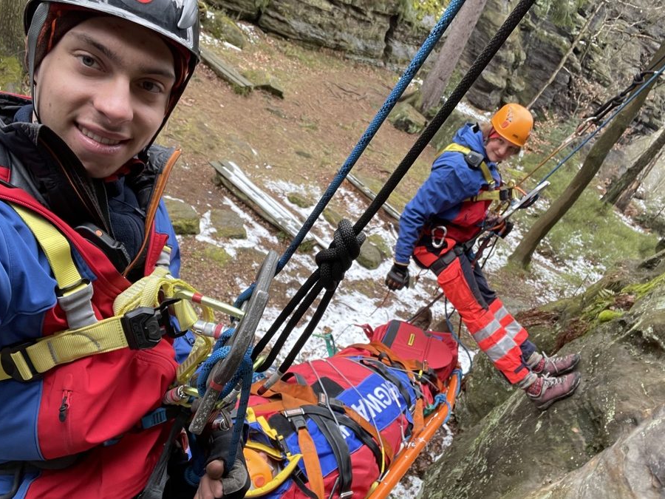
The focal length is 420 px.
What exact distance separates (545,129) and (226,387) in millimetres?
17479

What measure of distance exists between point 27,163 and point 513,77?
21052mm

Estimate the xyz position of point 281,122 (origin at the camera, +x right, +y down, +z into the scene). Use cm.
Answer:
(-117, -291, 974)

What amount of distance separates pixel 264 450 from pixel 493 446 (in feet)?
6.13

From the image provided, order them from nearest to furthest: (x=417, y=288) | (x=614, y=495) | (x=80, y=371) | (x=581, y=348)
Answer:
(x=80, y=371) < (x=614, y=495) < (x=581, y=348) < (x=417, y=288)

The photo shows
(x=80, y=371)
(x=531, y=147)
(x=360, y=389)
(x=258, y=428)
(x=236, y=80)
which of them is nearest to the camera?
(x=80, y=371)

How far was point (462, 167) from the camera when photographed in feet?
12.5

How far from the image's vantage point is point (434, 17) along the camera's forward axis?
1663 centimetres

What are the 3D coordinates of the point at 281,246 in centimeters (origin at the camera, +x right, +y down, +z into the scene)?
(-73, -4, 611)

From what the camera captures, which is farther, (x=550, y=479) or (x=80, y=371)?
(x=550, y=479)

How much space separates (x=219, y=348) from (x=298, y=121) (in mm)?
9476

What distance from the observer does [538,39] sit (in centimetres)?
1924

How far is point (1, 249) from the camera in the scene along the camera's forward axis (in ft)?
3.39

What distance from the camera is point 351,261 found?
5.71 feet

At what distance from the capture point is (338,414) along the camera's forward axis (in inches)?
105

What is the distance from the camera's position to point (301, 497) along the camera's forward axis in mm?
2154

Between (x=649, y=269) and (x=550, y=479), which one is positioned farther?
(x=649, y=269)

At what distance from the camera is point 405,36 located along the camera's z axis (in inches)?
635

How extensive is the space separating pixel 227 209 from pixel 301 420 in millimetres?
4343

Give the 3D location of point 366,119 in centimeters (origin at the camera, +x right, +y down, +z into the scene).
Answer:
(98, -368, 1196)

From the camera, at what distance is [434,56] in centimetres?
1711

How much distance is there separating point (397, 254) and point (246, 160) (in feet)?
14.5

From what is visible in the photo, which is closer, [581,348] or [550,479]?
[550,479]
